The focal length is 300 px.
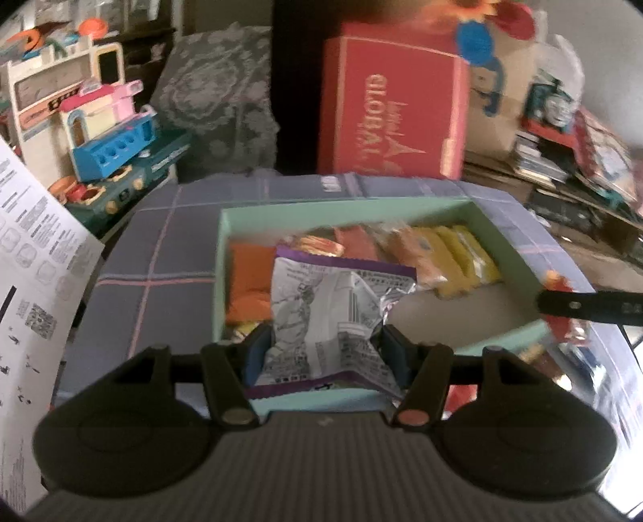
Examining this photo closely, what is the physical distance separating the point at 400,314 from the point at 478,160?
0.61 metres

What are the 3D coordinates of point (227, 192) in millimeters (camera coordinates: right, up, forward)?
(-169, 114, 497)

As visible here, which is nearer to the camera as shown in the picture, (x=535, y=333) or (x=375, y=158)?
(x=535, y=333)

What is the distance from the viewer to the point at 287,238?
1.312 feet

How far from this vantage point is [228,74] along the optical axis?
82.2 centimetres

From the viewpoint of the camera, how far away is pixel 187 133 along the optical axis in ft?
2.75

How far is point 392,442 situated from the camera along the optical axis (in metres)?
0.05

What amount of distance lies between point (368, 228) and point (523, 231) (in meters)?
0.34

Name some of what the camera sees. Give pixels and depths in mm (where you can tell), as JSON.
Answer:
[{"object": "mint-green box", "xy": [220, 257], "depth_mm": 308}, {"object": "printed white sheet", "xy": [36, 257]}]

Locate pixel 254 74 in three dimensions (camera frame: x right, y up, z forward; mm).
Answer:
(-222, 583, 805)

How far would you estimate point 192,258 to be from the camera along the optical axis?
37.3 centimetres

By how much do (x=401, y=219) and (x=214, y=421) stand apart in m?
0.41

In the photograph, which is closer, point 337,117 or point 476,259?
point 476,259

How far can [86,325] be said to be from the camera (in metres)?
0.27

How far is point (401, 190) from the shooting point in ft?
1.79

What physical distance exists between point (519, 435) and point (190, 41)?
1311 millimetres

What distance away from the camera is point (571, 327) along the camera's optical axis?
0.16 meters
